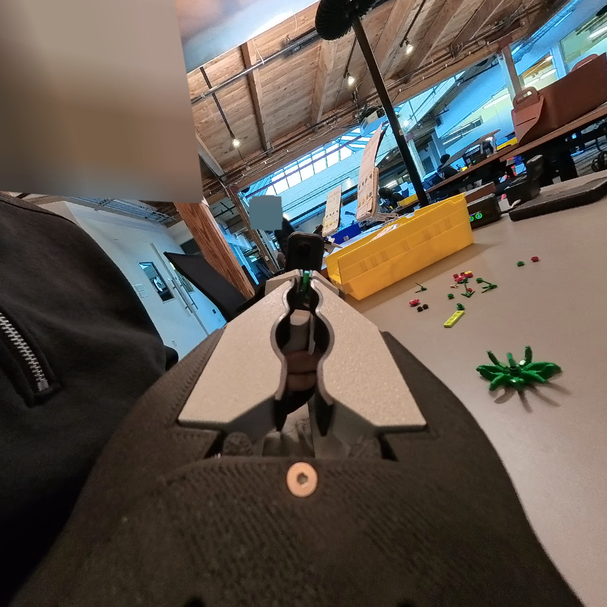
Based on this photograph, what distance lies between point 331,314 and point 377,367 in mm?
30

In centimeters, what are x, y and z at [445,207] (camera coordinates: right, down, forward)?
(27.7, -18.6, 49.5)

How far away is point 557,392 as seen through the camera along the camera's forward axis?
0.516 feet

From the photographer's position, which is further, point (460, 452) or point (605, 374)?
point (605, 374)

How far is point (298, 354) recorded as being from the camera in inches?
9.72

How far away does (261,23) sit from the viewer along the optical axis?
73.14 inches

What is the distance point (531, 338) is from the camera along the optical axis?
0.208 metres

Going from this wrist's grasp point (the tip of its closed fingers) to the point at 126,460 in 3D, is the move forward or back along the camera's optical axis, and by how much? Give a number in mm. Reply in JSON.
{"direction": "back", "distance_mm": 96}

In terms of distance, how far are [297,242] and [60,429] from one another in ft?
0.852

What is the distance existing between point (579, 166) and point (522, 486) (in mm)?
5227

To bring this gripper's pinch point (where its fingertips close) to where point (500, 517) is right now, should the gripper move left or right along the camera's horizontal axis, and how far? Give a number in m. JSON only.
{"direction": "right", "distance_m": 0.037}

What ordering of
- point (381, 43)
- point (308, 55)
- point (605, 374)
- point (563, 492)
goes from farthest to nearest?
point (381, 43) → point (308, 55) → point (605, 374) → point (563, 492)

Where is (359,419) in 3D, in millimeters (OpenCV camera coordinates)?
(14, 30, 65)

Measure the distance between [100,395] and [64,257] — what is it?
0.162m

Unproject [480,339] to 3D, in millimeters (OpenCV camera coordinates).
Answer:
(166, 33, 239)

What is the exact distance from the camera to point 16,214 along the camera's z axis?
10.01 inches

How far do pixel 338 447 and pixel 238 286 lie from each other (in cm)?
186.1

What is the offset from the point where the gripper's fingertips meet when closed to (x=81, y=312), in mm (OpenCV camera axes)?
(-218, 23, 97)

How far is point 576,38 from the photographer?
4889mm

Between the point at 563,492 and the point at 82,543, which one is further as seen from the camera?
the point at 563,492

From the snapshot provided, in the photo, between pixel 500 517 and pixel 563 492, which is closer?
pixel 500 517

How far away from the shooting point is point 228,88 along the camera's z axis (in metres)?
3.743

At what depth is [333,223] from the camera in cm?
257.4

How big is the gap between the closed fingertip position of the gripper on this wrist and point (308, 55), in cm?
528.8

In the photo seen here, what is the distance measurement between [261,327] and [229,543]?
0.062 meters

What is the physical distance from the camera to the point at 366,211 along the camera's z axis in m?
1.383

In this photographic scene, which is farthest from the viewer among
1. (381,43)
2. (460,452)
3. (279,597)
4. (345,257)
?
(381,43)
